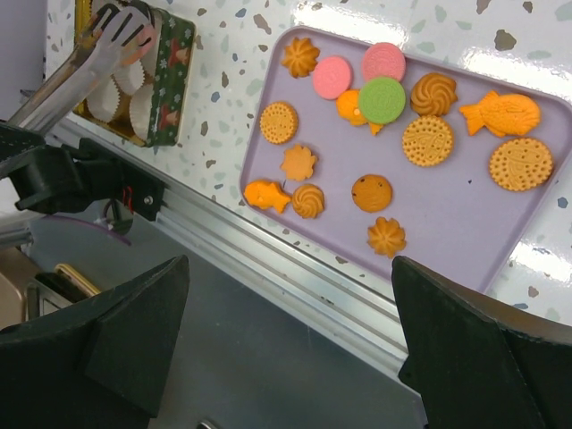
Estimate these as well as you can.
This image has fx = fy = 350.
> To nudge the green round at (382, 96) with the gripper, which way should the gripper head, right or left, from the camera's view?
right
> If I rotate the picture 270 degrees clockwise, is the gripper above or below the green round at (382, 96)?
below
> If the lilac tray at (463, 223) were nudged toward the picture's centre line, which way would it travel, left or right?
left
